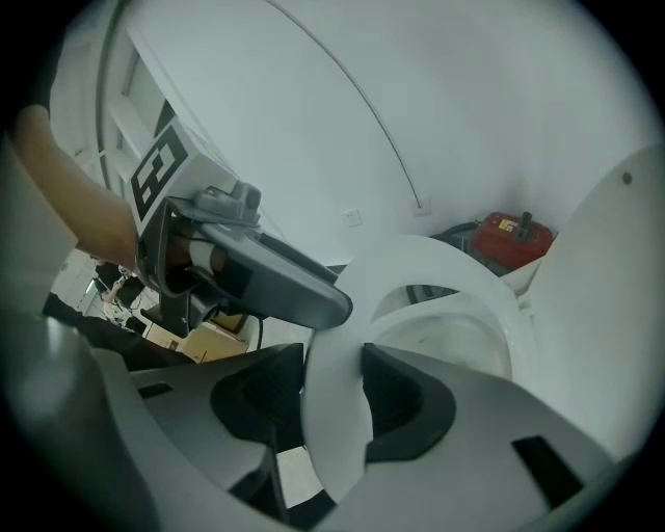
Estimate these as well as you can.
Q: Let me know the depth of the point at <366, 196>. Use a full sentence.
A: The camera sees the point at <366, 196> at a depth of 0.694 m.
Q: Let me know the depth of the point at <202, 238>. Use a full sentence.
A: The camera sees the point at <202, 238> at a depth of 0.072 m.
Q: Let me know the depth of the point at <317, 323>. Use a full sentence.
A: The camera sees the point at <317, 323> at a depth of 0.087 m.
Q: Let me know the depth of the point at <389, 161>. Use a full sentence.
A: The camera sees the point at <389, 161> at a depth of 0.545 m.
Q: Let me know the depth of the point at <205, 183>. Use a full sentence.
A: The camera sees the point at <205, 183> at a depth of 0.080 m.
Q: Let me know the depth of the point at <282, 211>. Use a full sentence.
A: The camera sees the point at <282, 211> at a depth of 0.892 m.
